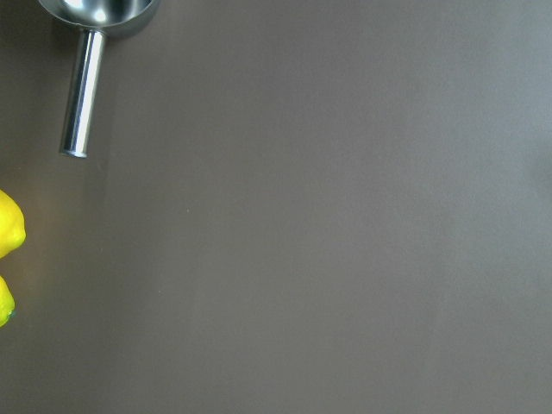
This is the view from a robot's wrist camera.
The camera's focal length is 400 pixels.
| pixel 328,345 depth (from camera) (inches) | 15 |
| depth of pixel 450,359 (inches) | 15 |
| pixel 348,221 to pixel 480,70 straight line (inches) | 7 |
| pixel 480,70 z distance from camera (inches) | 14 |
